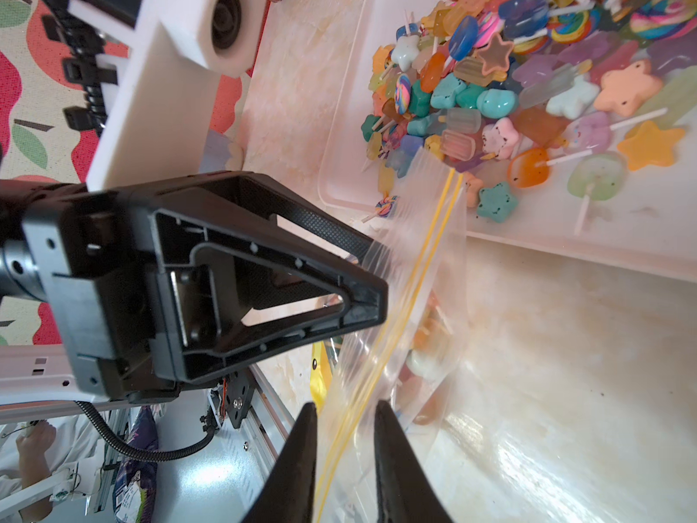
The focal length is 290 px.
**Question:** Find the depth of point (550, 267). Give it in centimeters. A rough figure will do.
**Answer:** Approximately 17 cm.

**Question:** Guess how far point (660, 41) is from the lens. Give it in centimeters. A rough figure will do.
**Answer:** Close to 14 cm.

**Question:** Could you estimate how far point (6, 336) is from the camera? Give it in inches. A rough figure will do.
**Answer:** The depth is 21 in.

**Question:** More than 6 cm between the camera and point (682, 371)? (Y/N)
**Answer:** Y

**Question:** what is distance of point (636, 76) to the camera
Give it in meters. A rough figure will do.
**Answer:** Looks like 0.14 m.

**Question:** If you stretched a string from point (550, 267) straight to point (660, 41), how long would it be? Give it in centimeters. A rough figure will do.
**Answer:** Approximately 11 cm.

